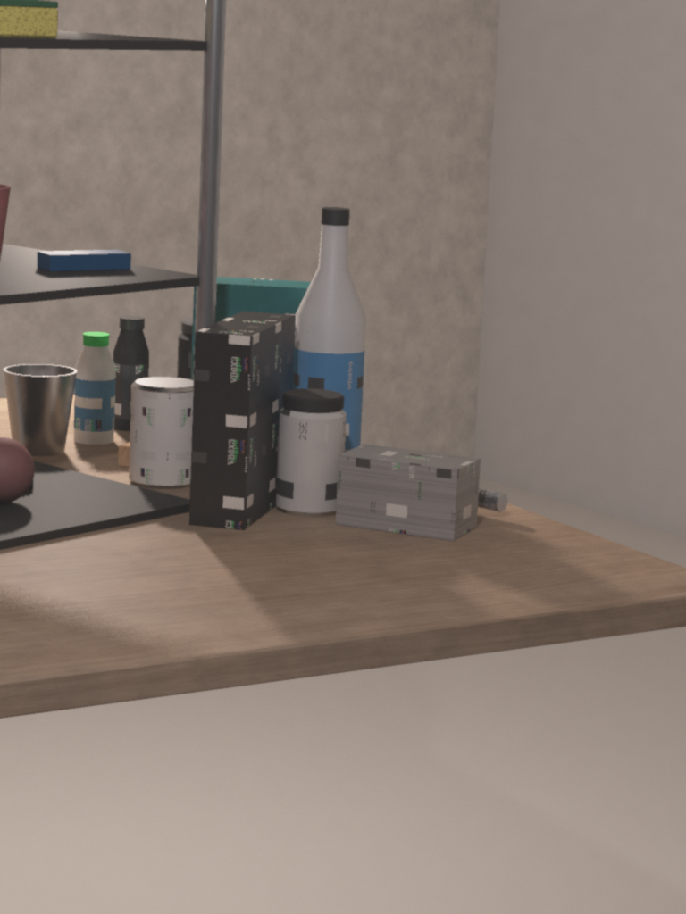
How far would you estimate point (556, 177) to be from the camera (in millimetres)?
6180

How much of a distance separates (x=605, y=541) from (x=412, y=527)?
0.641ft

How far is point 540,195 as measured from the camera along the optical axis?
6233mm

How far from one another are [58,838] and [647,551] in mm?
2430

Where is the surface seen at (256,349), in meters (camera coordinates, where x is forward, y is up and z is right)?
(2.295, 0.106, -0.085)

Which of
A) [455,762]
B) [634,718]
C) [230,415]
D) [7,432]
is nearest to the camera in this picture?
[230,415]

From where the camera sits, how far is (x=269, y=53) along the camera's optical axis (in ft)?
19.251

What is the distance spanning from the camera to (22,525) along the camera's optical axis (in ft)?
7.397

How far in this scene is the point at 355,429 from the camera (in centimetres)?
251.3

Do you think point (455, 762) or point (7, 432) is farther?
point (455, 762)

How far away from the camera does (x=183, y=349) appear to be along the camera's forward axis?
9.226 feet

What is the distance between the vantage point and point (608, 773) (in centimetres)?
410.3

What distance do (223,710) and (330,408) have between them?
2.074m

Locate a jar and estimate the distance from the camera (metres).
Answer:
(310, 452), 2.364 metres

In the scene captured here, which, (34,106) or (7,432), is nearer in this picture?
(7,432)

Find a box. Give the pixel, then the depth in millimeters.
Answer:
(238, 417), 2291 millimeters

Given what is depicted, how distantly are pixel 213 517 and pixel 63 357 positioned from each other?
3.408 metres

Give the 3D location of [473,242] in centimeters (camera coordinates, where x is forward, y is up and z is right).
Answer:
(639.8, 59.1, 36.0)

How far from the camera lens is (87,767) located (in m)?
4.013
